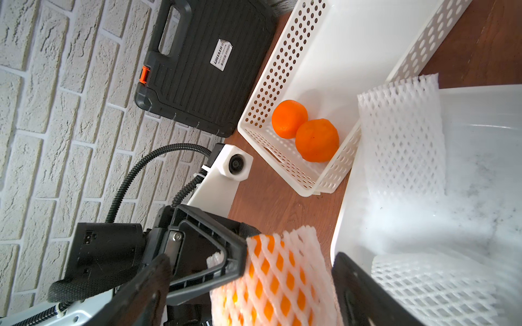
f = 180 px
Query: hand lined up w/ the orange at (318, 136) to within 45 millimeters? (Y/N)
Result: N
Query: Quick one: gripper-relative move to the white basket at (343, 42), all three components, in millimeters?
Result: 177 millimeters to the right, 120 millimeters up, 357 millimeters forward
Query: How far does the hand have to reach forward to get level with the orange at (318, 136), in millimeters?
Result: 222 millimeters
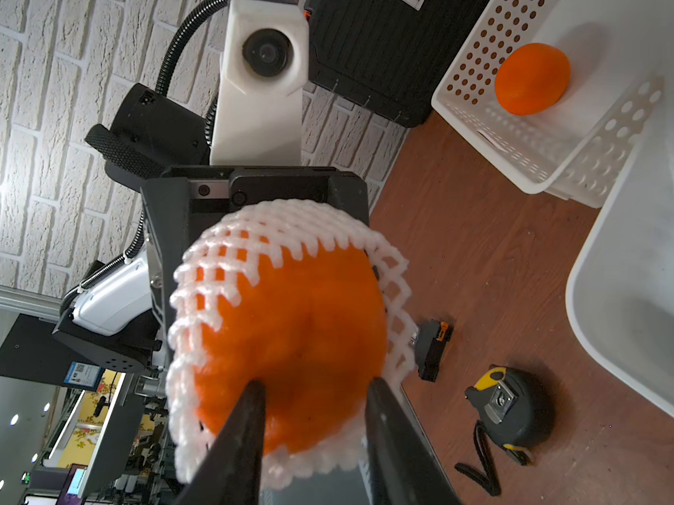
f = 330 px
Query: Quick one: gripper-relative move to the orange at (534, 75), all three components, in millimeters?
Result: 238 millimeters to the right, 45 millimeters up, 333 millimeters forward
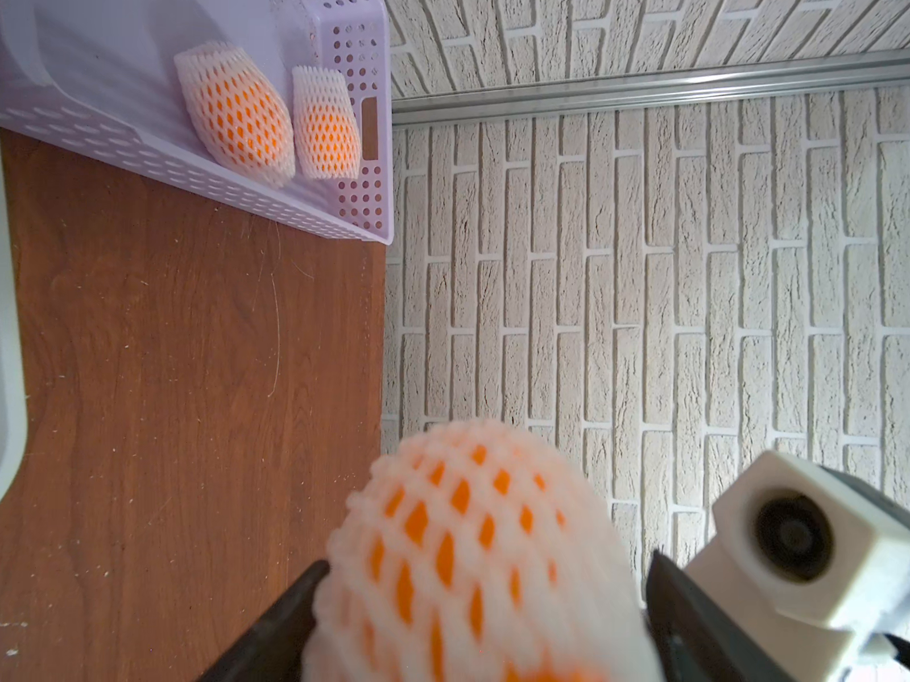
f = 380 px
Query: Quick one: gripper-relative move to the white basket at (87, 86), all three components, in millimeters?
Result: 244 millimeters to the left, 118 millimeters up, 211 millimeters forward
